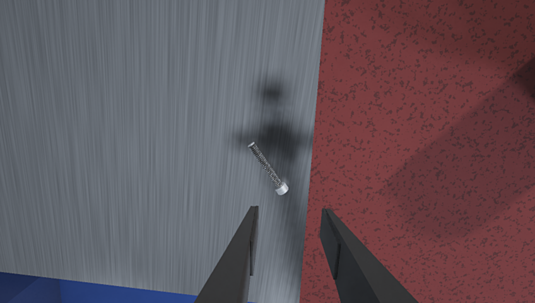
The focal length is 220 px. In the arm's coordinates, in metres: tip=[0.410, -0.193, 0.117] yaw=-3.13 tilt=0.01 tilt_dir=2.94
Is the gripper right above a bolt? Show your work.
Bolt: pixel (269, 170)
Going straight down, the gripper lands at: (283, 176)
Offset right in the picture: about -0.012 m
Offset up in the picture: about 0.008 m
Picture right, in the arm's axes = (cos(yaw), sin(yaw)) = (cos(-3.13), sin(-3.13)) = (-1.000, -0.012)
Picture up, in the arm's axes = (-sin(yaw), cos(yaw)) = (0.012, -1.000)
Move = offset right * picture right + offset up * picture up = -0.012 * (-1.000, -0.012) + 0.008 * (0.012, -1.000) = (0.012, -0.008) m
New position = tip + move = (0.410, -0.193) + (0.012, -0.008) = (0.422, -0.201) m
Distance to move = sqrt(0.012^2 + (-0.008)^2) = 0.014 m
Lined up (within 0.02 m)? 0.014 < 0.02, so yes
